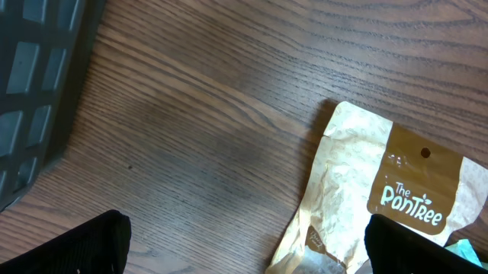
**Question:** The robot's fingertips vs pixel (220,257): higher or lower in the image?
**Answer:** Higher.

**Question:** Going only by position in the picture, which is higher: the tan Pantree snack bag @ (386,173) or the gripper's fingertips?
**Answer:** The tan Pantree snack bag @ (386,173).

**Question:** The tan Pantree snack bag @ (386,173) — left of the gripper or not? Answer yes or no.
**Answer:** No.

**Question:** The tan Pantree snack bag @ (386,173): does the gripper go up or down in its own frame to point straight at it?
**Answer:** down

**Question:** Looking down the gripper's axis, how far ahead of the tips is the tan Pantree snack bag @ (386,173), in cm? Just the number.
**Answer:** 7.3

